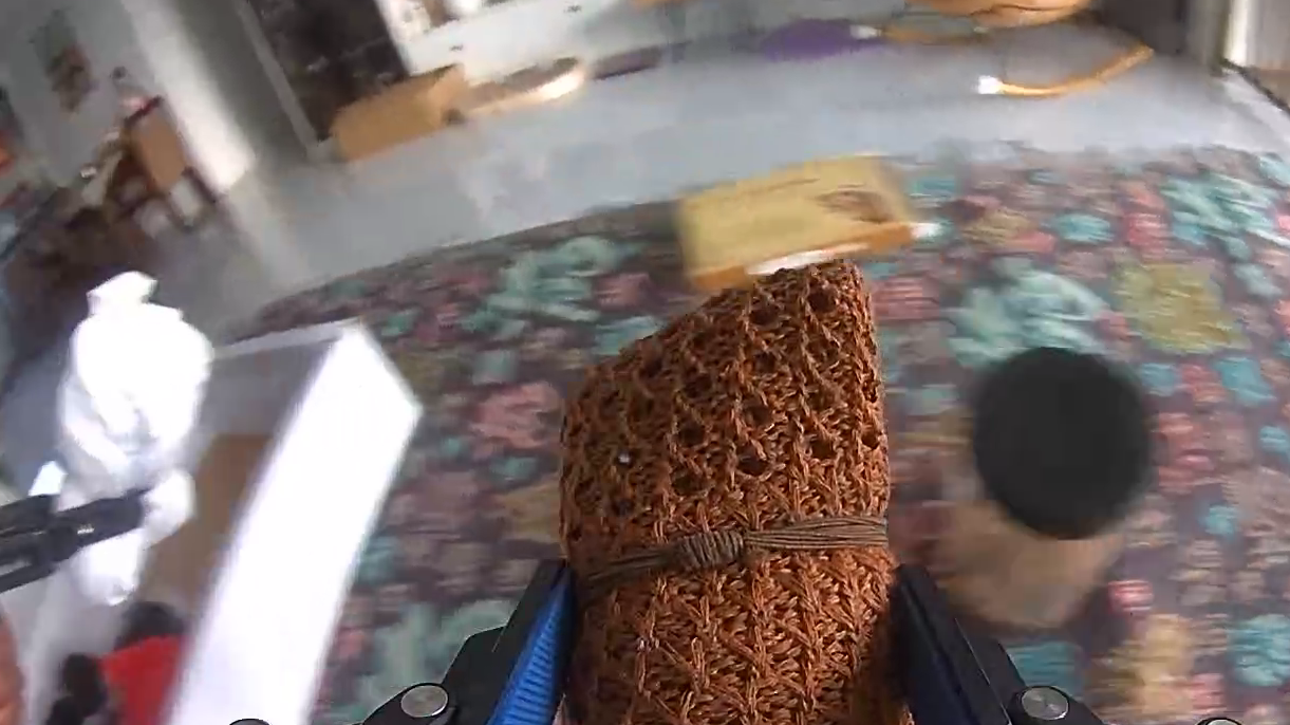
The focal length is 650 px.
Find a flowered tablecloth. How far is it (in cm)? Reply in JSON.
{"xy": [1265, 443], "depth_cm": 30.9}
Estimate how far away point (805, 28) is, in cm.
231.0
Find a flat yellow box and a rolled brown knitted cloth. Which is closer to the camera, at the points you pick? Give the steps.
Flat yellow box: pixel (799, 212), depth ≈ 51.5 cm
Rolled brown knitted cloth: pixel (739, 581), depth ≈ 10.1 cm
Compare the depths: 10.1 < 51.5
Answer: rolled brown knitted cloth
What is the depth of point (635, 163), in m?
1.83
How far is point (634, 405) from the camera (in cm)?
11.9
